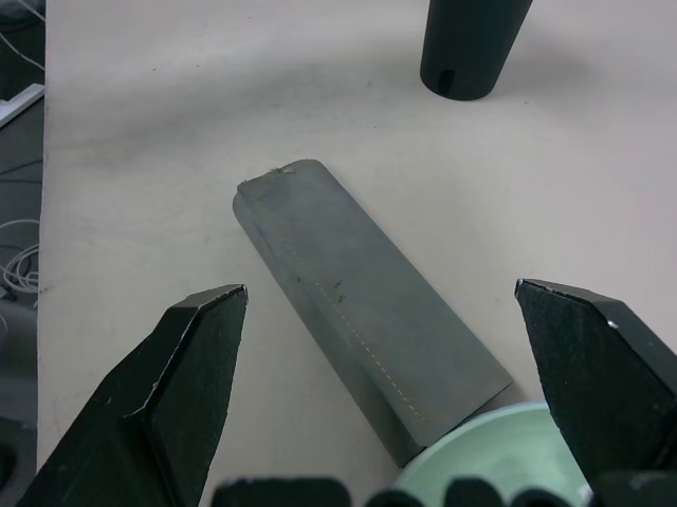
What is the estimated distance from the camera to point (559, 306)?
0.08 m

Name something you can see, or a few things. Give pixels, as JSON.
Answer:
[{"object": "black cup", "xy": [471, 43]}, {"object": "mint plate", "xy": [497, 459]}, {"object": "closed grey case", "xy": [365, 306]}]

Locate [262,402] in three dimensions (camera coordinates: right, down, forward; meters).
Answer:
(-0.024, 0.051, 0.141)

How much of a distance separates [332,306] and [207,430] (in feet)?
0.26

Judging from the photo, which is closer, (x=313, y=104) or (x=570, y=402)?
(x=570, y=402)

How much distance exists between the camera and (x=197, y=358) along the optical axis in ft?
0.21

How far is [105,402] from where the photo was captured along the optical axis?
0.05 m

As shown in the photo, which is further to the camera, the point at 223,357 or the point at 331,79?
the point at 331,79

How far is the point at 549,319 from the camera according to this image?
0.08 m

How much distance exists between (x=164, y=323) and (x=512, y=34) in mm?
232

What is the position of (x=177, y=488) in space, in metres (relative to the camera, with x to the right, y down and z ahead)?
(-0.022, 0.033, 0.058)

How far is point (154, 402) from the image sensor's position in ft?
0.17

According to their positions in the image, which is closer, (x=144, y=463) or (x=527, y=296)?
(x=144, y=463)

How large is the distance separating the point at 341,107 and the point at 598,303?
0.20m

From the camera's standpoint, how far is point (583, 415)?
2.73 inches

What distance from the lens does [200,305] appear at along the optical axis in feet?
0.23

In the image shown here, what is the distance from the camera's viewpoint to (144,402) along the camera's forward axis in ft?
0.17

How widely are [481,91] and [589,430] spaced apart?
22.2cm
